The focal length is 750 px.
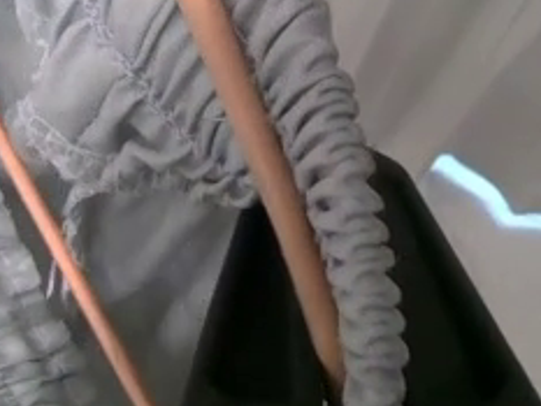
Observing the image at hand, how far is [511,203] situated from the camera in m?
1.307

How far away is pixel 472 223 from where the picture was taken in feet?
4.280

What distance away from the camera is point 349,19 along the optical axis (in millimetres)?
1017

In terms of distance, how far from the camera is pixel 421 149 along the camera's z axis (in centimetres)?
121.4
